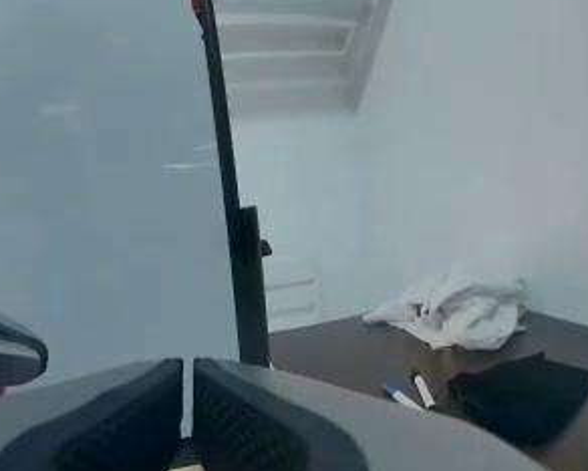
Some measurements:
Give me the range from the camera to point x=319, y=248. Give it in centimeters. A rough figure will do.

170 centimeters

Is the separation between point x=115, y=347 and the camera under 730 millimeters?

Yep

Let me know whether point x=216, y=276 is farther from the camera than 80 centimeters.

Nope

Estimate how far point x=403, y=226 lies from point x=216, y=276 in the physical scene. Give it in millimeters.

1237 millimeters

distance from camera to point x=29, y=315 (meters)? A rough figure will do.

0.27 meters

